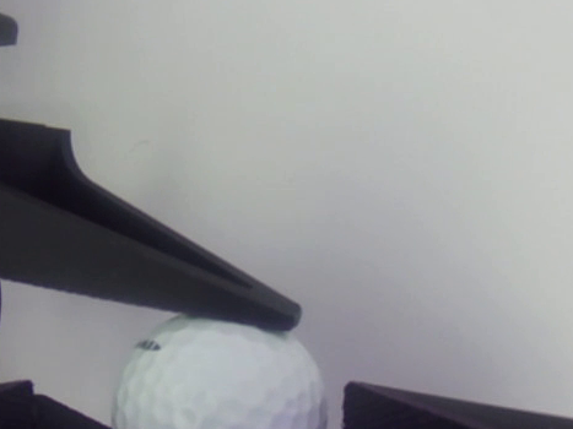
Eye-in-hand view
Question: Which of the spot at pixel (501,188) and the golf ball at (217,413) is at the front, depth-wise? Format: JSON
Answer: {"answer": "golf ball at (217,413)"}

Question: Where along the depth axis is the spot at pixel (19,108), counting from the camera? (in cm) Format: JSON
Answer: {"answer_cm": 55.9}

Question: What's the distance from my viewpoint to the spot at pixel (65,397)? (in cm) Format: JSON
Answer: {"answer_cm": 38.9}

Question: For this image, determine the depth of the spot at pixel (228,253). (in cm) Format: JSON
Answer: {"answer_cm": 30.2}

